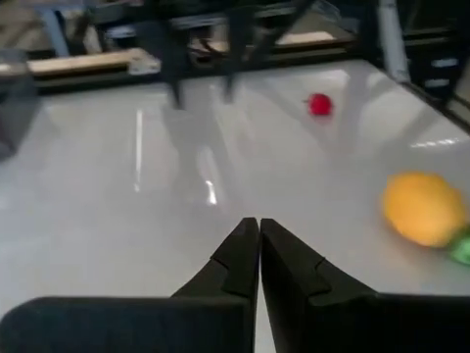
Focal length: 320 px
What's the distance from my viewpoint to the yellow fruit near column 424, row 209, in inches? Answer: 9.9 inches
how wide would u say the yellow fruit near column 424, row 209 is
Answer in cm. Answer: 6.5 centimetres
